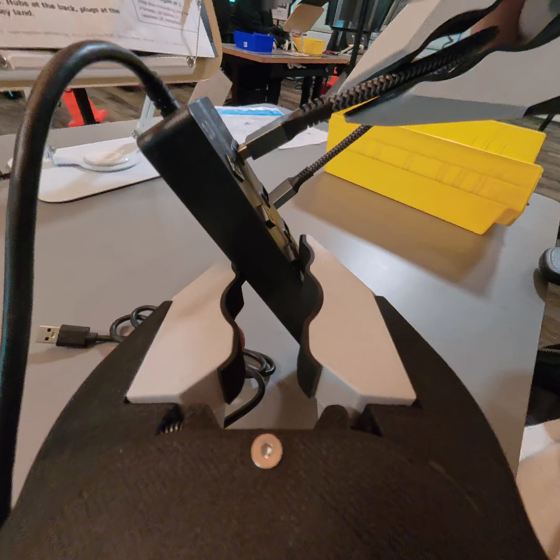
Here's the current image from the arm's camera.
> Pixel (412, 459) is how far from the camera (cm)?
About 5.1 centimetres.
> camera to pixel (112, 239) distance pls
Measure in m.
About 0.279 metres.
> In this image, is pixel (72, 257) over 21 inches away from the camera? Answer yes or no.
No.
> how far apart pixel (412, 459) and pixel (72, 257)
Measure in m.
About 0.310 metres.
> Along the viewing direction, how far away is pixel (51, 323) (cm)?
About 20.2 centimetres.
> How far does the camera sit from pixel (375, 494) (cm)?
About 4.7 centimetres.
